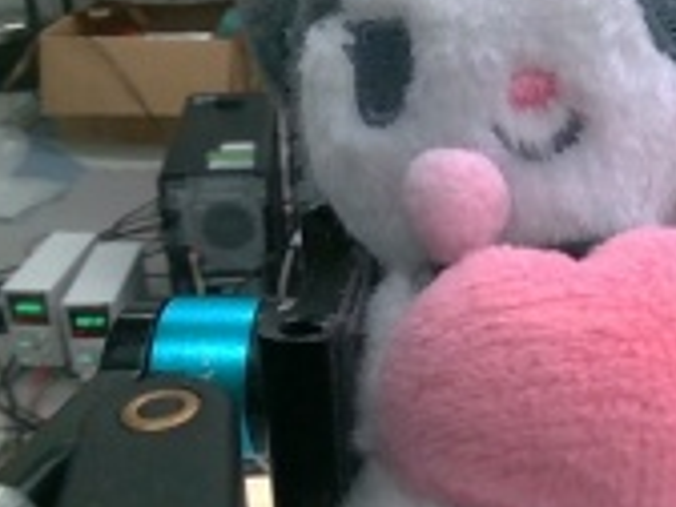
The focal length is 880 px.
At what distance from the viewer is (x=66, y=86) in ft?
7.649

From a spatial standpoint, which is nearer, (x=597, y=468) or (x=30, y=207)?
(x=597, y=468)

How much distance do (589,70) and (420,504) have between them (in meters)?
0.035

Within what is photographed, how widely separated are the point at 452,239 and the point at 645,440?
0.021m

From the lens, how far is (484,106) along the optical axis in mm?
66

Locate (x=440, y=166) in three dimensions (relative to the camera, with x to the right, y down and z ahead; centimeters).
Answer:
(0.8, -0.7, 6.7)

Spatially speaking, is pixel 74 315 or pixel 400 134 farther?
pixel 74 315

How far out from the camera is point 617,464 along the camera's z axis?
5.8 cm

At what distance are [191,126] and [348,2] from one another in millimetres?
1508

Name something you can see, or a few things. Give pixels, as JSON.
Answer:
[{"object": "plush toy", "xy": [589, 287]}]

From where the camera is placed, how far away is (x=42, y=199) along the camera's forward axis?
2.168m

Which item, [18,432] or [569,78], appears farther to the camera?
[18,432]

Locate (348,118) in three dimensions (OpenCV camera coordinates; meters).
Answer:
(0.001, -0.011, 0.073)

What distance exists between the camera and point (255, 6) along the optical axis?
0.337ft

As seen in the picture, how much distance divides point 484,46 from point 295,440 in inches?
1.49

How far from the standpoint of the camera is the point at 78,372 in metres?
1.513

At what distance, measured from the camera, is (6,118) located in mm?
2643

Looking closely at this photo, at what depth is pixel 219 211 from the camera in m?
1.392
